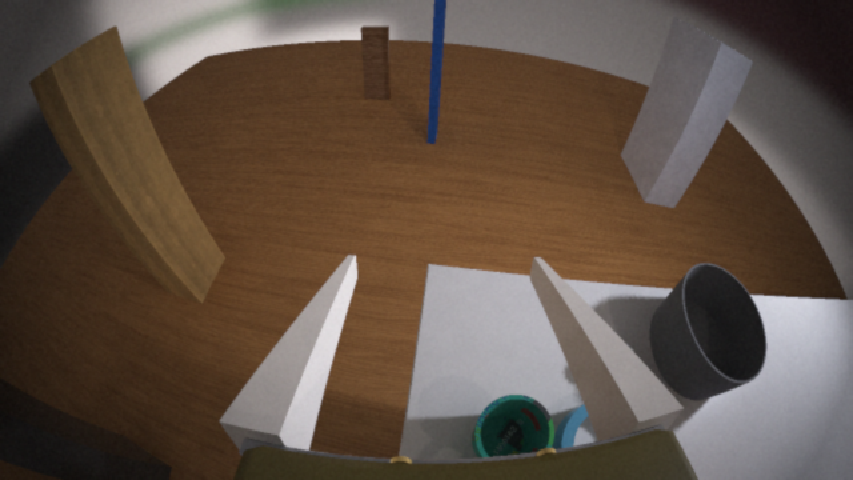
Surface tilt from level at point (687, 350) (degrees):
87
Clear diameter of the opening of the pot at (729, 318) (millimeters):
167
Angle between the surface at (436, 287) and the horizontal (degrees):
0
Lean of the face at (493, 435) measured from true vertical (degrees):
90
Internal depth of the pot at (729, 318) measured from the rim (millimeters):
78
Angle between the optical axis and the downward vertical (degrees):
40
